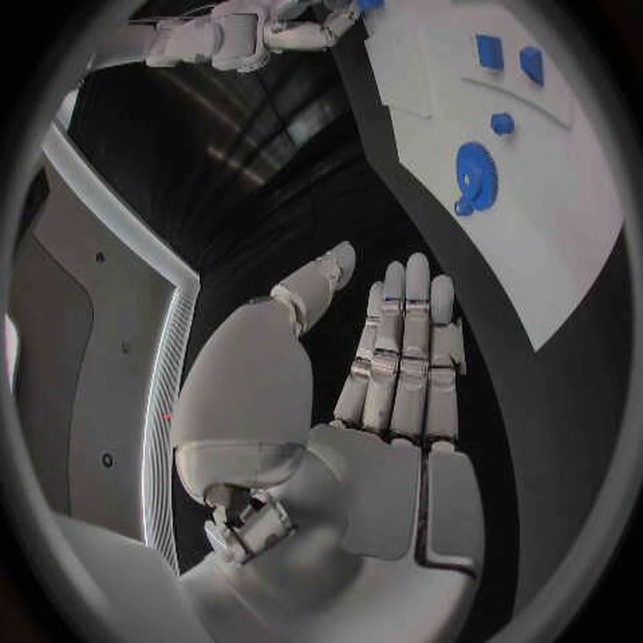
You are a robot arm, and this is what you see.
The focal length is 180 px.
depth from camera for the surface at (281, 157)
Report lengths in centimetres.
107.0
What's farther from the viewpoint: the surface at (446, 228) or the surface at (272, 156)?
surface at (272, 156)
Determine whether the surface at (283, 156) is positioned at a distance of less than 250cm from the camera. Yes or no?
yes
